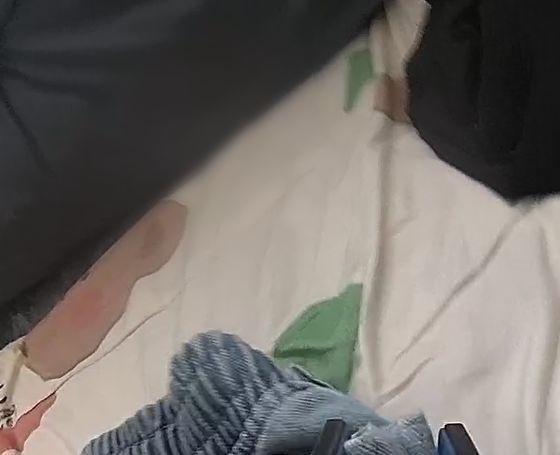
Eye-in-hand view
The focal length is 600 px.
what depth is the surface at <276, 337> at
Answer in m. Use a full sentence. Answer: Looking through the camera, the surface at <276, 337> is about 0.312 meters away.
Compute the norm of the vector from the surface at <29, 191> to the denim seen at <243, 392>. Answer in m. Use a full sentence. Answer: The estimated distance from the denim seen at <243, 392> to the surface at <29, 191> is 0.367 meters.
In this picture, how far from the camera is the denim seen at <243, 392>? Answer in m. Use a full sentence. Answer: The range from the camera to the denim seen at <243, 392> is 0.196 meters.
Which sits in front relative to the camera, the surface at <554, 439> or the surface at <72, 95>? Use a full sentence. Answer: Weighing the surface at <554, 439> against the surface at <72, 95> for camera distance, the nearer is the surface at <554, 439>.
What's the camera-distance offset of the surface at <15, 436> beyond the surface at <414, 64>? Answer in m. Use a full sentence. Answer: Compared with the surface at <414, 64>, the surface at <15, 436> is farther from the lens by 0.086 meters.
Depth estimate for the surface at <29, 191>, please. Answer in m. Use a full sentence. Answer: Measured from the camera, the surface at <29, 191> is 0.490 meters away.
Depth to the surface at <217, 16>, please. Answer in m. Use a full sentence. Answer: The estimated depth of the surface at <217, 16> from the camera is 0.417 meters.
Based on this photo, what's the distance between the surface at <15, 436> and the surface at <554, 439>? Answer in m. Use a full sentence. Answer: The surface at <554, 439> lies at a distance from the surface at <15, 436> of about 0.415 meters.
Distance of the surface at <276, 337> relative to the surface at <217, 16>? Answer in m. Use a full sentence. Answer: The distance separating the surface at <217, 16> and the surface at <276, 337> is roughly 0.235 meters.
